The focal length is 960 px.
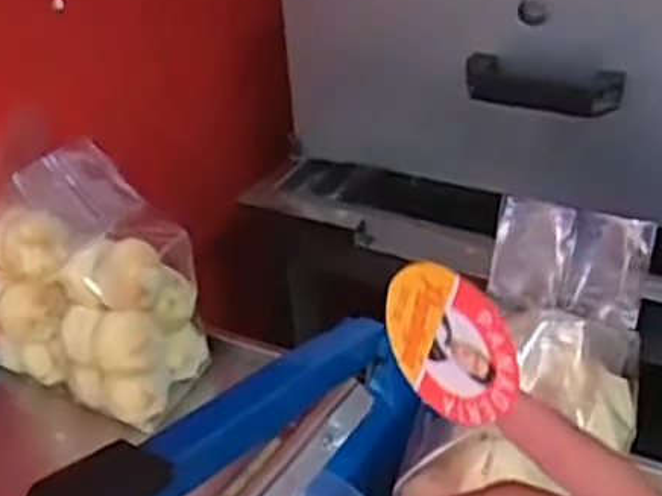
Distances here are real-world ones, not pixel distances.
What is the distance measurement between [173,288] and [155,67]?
60.3cm

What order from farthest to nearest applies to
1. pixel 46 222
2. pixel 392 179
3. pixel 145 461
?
pixel 392 179
pixel 46 222
pixel 145 461

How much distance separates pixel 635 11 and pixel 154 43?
27.27 inches

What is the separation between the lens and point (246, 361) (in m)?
0.812

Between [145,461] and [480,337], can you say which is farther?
[145,461]

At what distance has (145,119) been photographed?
1.313m

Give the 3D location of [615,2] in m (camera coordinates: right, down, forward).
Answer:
(0.220, -0.190, 0.758)

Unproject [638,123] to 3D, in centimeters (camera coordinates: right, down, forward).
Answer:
(25.7, -10.4, 82.0)

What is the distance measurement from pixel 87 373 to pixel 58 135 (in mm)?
723

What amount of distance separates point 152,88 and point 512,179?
575mm

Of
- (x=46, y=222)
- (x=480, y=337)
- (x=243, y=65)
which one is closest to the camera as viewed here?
(x=480, y=337)

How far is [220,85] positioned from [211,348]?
1.619ft

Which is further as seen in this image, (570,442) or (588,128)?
(588,128)

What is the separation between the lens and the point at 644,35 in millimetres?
769

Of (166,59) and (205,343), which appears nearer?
(205,343)

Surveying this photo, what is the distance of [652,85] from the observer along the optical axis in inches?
31.63

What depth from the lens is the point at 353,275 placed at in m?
0.977

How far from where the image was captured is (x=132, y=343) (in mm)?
700

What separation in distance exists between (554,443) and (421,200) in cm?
77.6

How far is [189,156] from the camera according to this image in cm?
126.3

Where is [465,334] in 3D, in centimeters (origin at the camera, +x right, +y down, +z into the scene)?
(3.4, 2.2, 24.2)

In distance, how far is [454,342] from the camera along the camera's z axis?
246mm

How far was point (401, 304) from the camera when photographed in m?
0.257
